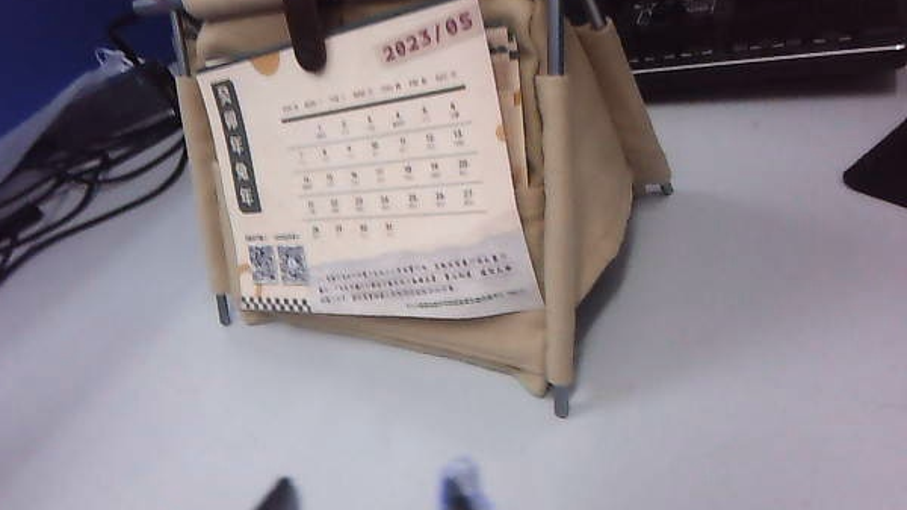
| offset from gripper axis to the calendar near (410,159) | 0.2 centimeters left, 3.2 centimeters down |
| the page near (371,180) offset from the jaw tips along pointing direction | 17.1 centimeters |
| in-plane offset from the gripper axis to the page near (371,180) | 1.8 centimeters left, 4.5 centimeters down |
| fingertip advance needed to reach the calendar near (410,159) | 16.5 centimeters |
